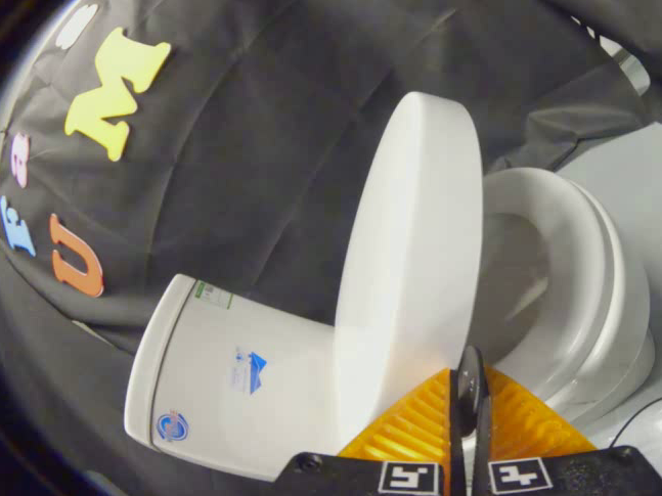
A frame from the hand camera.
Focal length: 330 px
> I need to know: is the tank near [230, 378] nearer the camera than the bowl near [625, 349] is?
no
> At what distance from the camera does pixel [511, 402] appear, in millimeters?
94 millimeters or so.
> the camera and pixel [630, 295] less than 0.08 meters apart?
no
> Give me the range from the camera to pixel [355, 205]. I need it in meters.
About 1.029 meters from the camera.
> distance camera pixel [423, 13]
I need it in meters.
0.631 meters, roughly.
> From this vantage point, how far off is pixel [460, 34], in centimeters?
64.9 centimeters or so.
